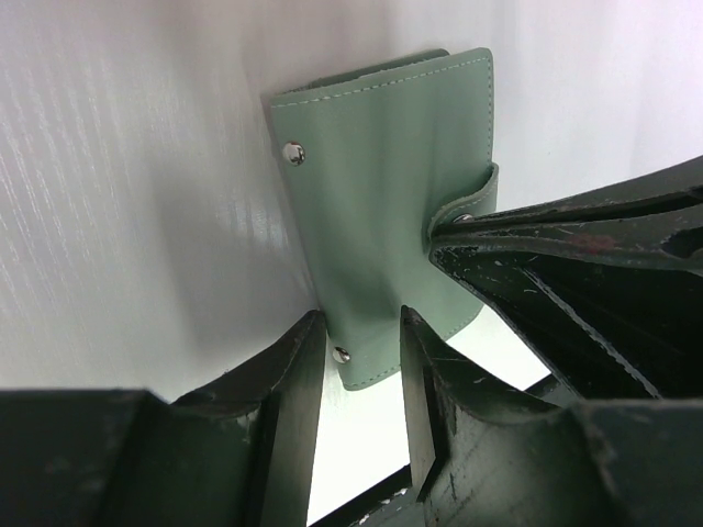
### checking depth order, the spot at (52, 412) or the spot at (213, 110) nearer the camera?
The spot at (52, 412)

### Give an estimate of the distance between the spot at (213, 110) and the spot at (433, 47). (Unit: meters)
Approximately 0.083 meters

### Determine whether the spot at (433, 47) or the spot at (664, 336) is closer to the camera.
The spot at (664, 336)

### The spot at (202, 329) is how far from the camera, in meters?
Approximately 0.129 meters

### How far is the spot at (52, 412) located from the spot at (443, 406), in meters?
Approximately 0.052 meters

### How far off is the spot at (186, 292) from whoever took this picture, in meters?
Approximately 0.124 meters

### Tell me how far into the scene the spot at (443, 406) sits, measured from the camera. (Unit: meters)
Approximately 0.067 meters

